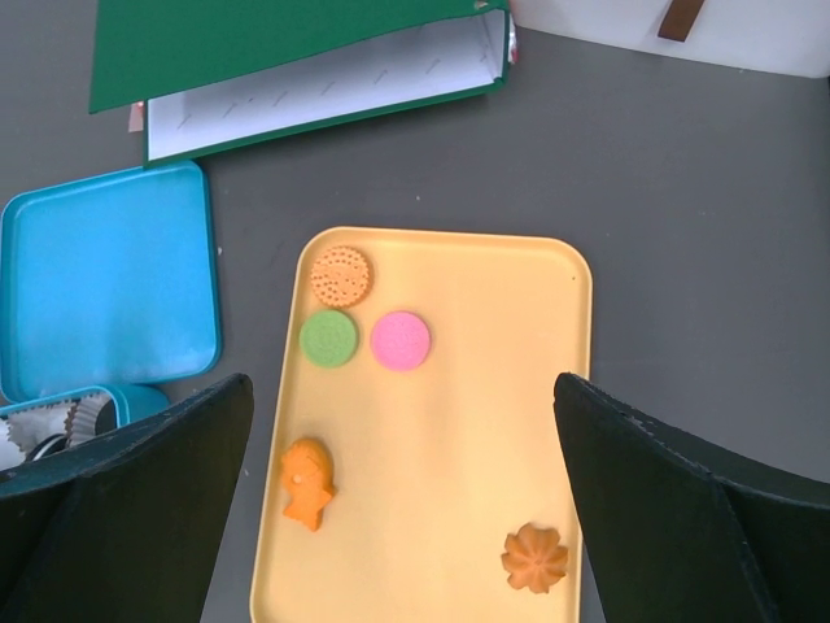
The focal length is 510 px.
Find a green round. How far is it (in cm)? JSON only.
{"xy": [330, 331], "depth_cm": 38.4}
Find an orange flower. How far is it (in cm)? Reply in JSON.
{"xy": [534, 561], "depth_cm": 33.6}
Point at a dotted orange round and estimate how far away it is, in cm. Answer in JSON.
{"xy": [341, 271], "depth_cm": 39.0}
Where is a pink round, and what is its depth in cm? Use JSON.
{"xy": [398, 340], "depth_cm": 38.0}
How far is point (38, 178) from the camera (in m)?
0.452
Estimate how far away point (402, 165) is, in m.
0.413
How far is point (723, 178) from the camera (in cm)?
38.2
